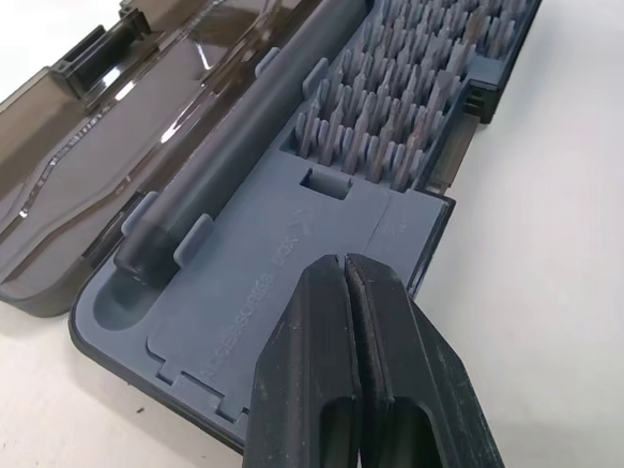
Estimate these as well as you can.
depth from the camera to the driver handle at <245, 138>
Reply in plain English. Approximately 12.3 centimeters.
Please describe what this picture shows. The picture shows an open grey case holding a dark cylindrical handle and rows of small metal bits, with a transparent brownish lid to the left and black gripper fingers in the foreground.
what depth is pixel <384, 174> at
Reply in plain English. Estimated at 12.5 centimeters.
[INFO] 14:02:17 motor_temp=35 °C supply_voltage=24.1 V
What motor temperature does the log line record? The log line records a motor temperature of 35 °C.
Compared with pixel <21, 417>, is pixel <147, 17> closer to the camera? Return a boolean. false
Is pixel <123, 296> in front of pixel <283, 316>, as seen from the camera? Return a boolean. false
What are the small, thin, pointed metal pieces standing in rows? They appear to be screwdriver bits.
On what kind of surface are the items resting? The items are resting on a plain white surface.
